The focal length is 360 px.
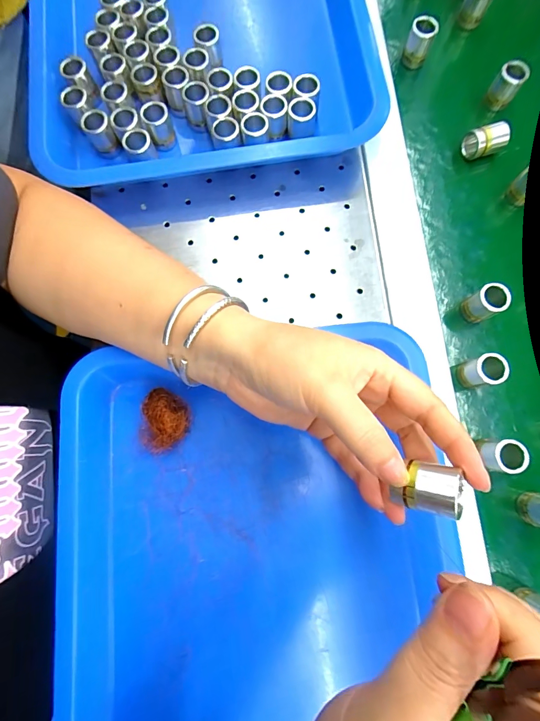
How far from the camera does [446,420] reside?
17.8 centimetres

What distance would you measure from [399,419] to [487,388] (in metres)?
0.127

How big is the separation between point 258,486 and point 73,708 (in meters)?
0.182

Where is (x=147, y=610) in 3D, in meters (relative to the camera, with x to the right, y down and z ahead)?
(-0.086, 0.175, 0.252)

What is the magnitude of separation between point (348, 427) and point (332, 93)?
0.460 meters

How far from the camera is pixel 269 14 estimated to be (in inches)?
14.41

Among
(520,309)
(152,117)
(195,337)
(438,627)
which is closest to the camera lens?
(438,627)

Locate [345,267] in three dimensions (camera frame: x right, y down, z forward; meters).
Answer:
(0.064, -0.078, 0.302)

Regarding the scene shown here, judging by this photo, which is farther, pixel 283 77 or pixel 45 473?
pixel 283 77

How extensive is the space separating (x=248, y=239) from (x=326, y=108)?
0.275 meters

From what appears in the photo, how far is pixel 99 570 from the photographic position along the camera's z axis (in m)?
0.258

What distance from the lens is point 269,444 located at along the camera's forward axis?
27.1cm

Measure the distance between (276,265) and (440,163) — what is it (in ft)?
0.595

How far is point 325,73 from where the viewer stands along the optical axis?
42.8cm

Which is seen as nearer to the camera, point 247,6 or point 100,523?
point 100,523

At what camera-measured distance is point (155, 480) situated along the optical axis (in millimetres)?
263

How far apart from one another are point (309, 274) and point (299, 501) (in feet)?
0.590

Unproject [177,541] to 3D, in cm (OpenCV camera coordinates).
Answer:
(-6.6, 13.0, 25.7)

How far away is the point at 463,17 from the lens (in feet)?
1.156

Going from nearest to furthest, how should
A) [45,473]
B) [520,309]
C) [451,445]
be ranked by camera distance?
[451,445], [45,473], [520,309]

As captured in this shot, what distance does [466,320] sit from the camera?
303 millimetres

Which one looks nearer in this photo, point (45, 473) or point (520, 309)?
point (45, 473)

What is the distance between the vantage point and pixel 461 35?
0.368m
